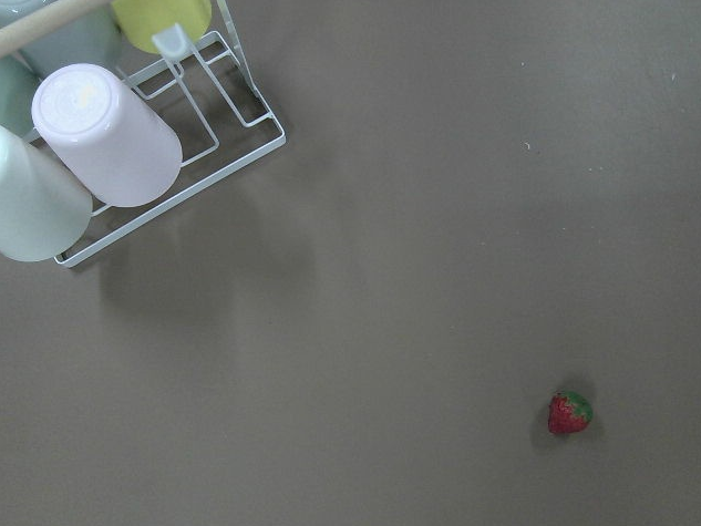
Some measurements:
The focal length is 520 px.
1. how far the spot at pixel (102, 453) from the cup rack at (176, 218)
Just about 0.20m.
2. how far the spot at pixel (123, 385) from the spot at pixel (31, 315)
Just about 0.10m.
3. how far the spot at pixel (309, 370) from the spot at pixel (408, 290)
Just about 0.11m.
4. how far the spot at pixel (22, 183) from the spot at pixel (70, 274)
Just about 0.16m.
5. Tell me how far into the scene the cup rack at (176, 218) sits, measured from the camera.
About 0.46m.
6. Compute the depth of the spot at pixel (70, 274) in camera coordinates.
It's about 0.45m away.
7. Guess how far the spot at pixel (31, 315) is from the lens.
The camera is 0.44m from the spot at pixel (31, 315).
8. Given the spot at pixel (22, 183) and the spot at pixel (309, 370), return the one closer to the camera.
The spot at pixel (22, 183), by the look of it.
